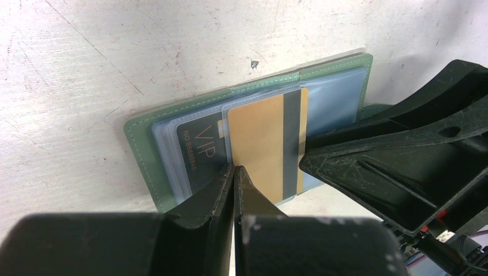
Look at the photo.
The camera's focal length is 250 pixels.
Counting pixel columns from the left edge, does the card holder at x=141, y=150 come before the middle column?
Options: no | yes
yes
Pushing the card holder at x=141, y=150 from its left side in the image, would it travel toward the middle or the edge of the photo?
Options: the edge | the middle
the middle
